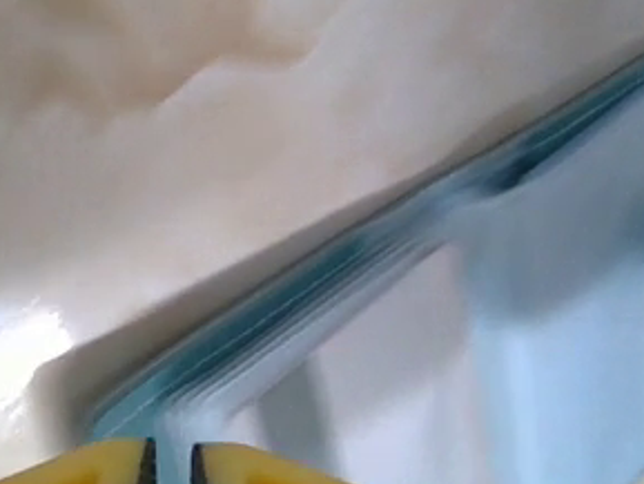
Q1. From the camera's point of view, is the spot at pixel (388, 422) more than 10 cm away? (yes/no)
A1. yes

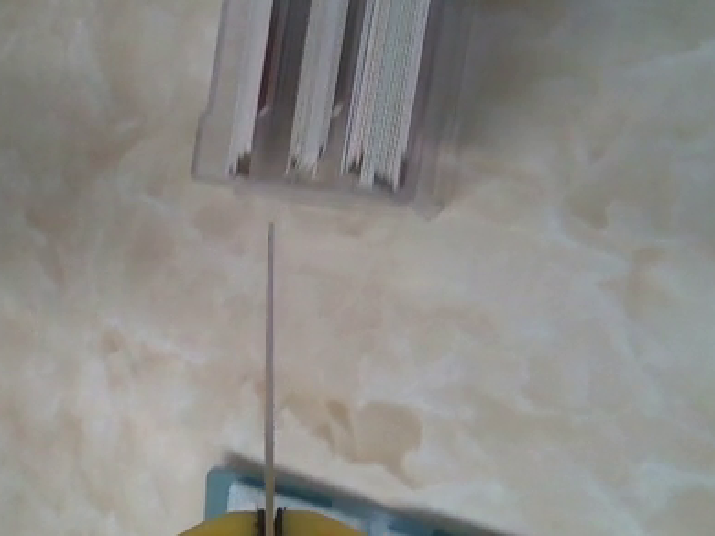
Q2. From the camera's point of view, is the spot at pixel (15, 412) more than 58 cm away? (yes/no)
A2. no

